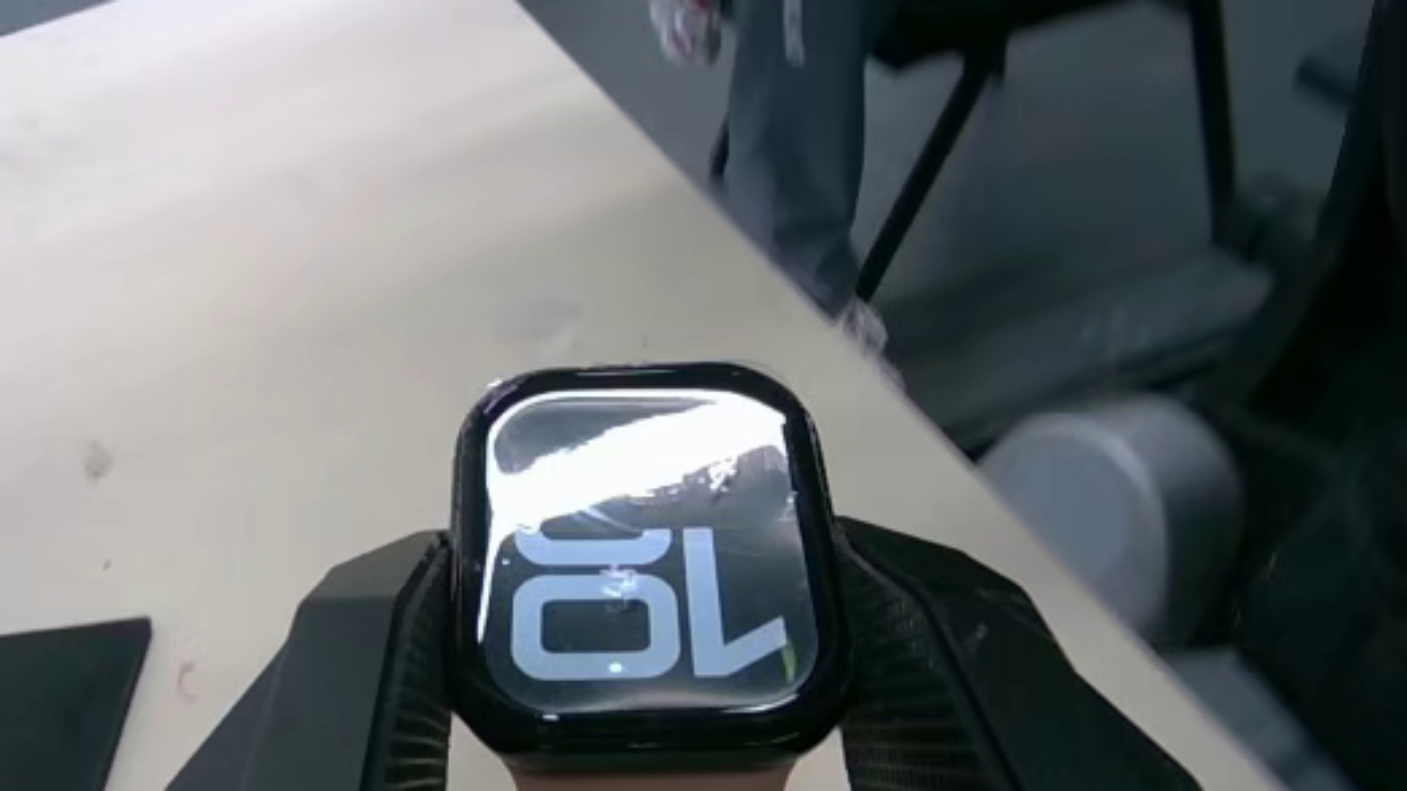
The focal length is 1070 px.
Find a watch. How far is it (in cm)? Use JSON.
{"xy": [649, 670], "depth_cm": 8.3}
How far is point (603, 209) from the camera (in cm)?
35.4
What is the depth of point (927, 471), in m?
0.249
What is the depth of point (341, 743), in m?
0.069
